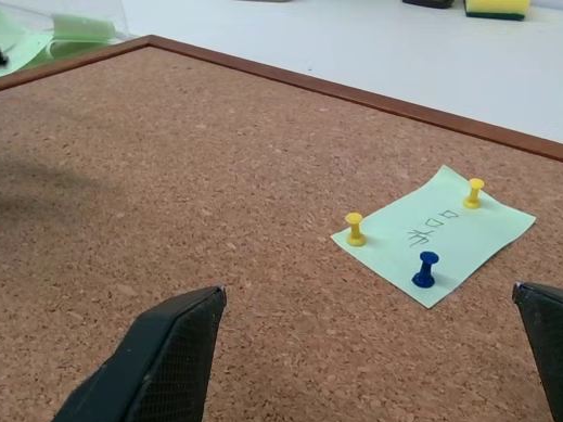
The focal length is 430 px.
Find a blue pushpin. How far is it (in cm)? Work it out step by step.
Location: (423, 279)
Opposite edges: (422, 286), (428, 252)
Span in pixels = √((428 - 422)² + (286 - 252)²) = 35 px
Physical span ≈ 1.3 cm
Distance = focal length × physical span / span in pixels = 430 × 1.3 / 35 = 16.0 cm
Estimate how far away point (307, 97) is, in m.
0.278
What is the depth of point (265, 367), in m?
0.127
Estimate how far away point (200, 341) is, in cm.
8.3
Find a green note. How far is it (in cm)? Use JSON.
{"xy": [427, 219], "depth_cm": 18.2}
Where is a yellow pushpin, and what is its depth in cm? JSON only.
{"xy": [471, 201], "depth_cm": 19.1}
